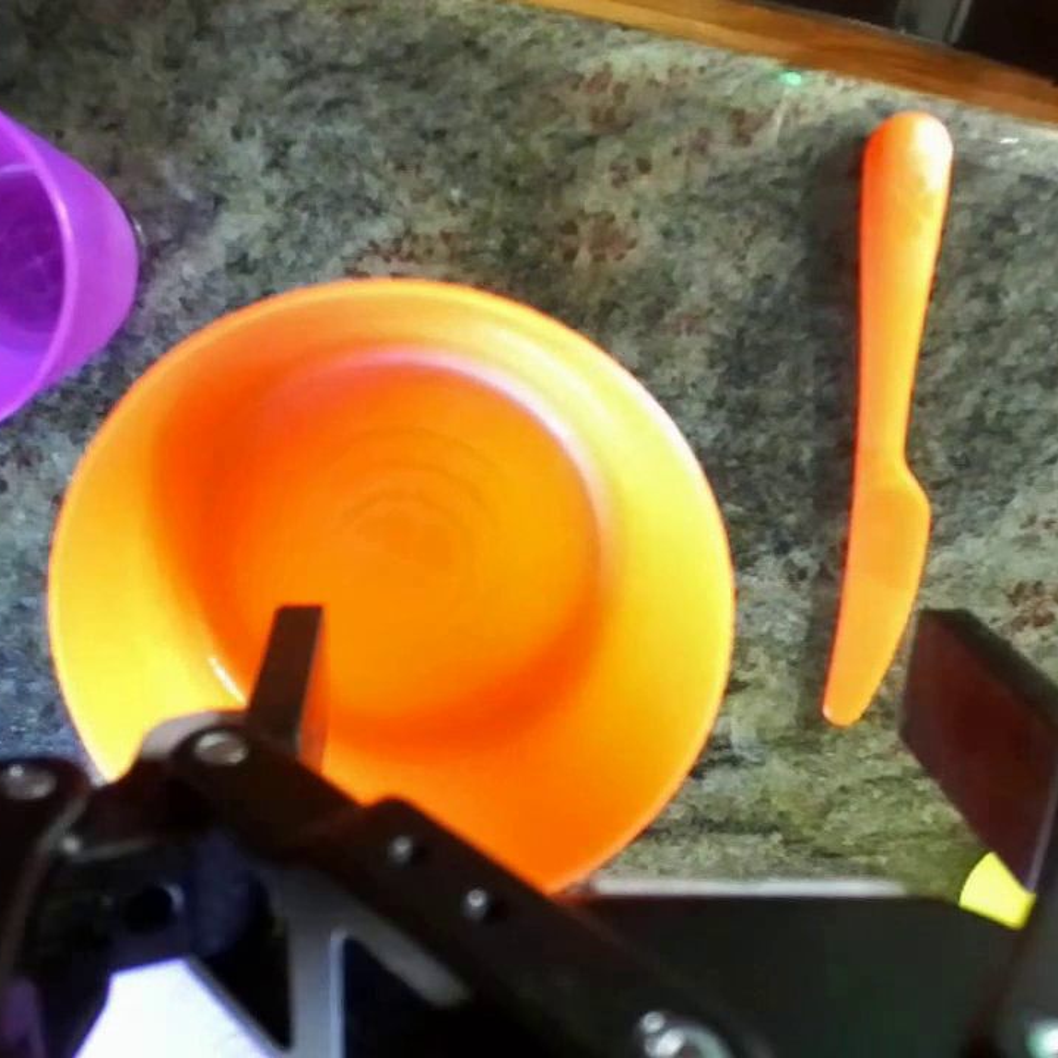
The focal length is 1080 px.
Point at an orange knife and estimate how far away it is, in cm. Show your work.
Position in the image: (907, 152)
Edges: (869, 703), (914, 113)
Span in pixels = √((914 - 869)² + (703 - 113)²) = 592 px
True span ≈ 16.6 cm
Distance from the camera = focal length × true span / span in pixels = 1080 × 16.6 / 592 = 30.3 cm
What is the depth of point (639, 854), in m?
0.34
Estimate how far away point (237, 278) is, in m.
0.30
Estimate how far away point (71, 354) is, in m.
0.24
